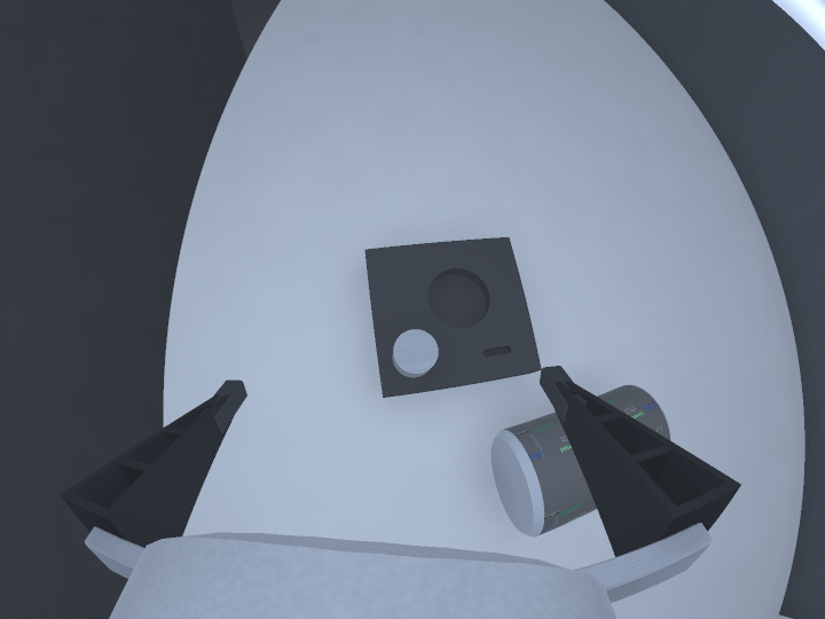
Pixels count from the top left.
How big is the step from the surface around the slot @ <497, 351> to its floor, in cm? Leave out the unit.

0.7

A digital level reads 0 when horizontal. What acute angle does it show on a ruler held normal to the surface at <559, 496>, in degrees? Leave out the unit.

82

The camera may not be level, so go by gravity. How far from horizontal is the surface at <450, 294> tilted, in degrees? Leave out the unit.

0

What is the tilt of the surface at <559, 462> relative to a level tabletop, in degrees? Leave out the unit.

22

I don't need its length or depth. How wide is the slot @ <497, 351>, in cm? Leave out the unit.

0.6

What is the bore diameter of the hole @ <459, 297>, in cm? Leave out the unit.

4.5

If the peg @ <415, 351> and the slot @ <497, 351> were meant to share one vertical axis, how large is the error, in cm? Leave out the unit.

5.9

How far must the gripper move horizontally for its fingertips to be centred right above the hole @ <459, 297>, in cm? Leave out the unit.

8.6

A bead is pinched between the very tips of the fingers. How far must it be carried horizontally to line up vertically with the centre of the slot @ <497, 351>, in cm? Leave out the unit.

8.2

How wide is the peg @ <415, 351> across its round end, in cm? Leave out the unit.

2.7

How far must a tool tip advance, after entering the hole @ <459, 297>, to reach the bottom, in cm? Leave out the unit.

1.1

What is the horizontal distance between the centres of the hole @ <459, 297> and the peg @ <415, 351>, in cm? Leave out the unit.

5.4

